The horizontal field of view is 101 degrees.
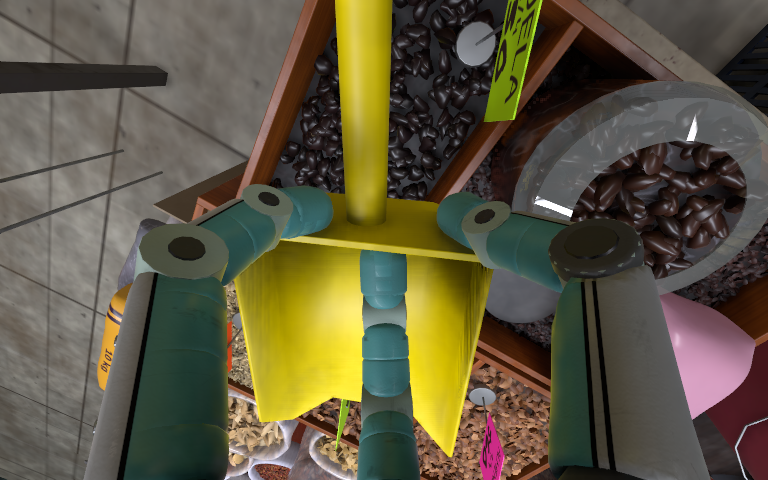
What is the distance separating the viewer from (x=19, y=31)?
4.657 feet

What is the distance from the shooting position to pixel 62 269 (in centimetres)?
208.3

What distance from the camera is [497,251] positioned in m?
0.093

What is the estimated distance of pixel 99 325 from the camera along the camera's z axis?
229.8 centimetres

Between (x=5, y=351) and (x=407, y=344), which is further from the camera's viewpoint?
(x=5, y=351)

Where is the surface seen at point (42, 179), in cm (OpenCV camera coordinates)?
(-190.5, -33.8, 177.4)

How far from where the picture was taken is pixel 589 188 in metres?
0.323

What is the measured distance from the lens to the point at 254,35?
1298mm

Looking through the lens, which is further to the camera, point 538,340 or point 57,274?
point 57,274

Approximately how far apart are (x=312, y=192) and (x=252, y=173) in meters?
0.413

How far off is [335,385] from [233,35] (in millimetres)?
1552

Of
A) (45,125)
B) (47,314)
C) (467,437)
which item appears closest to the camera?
(467,437)

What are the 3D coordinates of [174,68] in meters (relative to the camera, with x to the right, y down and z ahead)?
(-0.923, -0.756, 1.401)

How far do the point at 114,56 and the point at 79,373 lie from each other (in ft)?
8.596

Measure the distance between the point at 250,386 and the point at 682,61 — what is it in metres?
1.083

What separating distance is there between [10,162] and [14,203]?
280mm

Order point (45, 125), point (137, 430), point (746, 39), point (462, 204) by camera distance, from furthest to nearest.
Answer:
point (45, 125) → point (746, 39) → point (462, 204) → point (137, 430)

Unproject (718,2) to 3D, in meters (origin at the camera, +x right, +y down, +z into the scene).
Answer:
(1.117, -0.793, 1.062)

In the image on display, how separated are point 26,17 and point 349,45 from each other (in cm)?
221.7

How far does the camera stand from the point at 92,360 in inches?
98.88

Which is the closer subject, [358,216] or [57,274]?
[358,216]

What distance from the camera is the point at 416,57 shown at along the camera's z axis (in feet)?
1.475

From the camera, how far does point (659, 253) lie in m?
0.337
